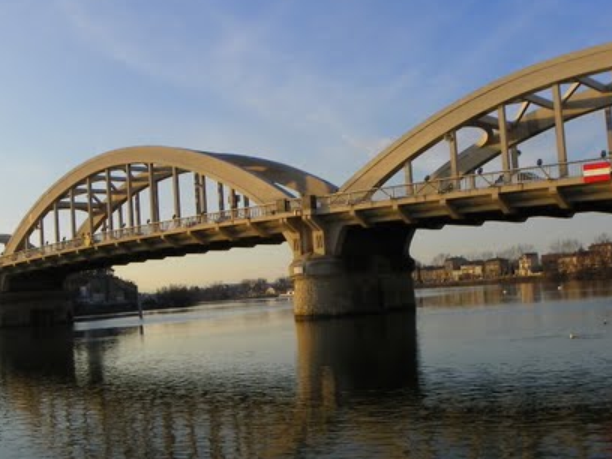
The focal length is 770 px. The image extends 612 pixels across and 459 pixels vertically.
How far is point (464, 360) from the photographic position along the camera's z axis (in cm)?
2595

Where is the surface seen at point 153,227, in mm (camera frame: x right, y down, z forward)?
(-12479, -162, 63022)

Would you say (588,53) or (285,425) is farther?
(588,53)

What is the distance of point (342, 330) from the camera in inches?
1661

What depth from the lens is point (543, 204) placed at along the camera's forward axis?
135 feet

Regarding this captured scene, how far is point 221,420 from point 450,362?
434 inches

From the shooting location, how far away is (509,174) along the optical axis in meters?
41.9

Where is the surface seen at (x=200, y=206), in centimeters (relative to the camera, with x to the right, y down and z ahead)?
(-905, -196, 6586)

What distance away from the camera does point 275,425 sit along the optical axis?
15.9 meters

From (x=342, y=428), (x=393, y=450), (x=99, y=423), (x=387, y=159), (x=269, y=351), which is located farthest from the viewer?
(x=387, y=159)

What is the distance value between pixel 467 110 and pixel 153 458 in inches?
1557

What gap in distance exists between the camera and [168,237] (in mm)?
61291

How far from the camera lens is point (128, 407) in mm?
20384

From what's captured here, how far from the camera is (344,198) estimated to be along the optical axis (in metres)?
51.7

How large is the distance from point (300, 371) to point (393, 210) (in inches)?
879

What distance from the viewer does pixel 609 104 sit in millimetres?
51091

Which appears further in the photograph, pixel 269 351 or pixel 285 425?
pixel 269 351

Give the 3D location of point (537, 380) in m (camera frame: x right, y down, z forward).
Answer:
(6.16, 4.01, 20.25)

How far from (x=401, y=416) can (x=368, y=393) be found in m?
3.68

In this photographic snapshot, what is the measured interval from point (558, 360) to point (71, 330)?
60315 mm

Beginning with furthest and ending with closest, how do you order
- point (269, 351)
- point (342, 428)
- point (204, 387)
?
1. point (269, 351)
2. point (204, 387)
3. point (342, 428)

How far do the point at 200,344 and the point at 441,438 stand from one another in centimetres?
3244

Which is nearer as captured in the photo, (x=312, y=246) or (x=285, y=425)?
(x=285, y=425)
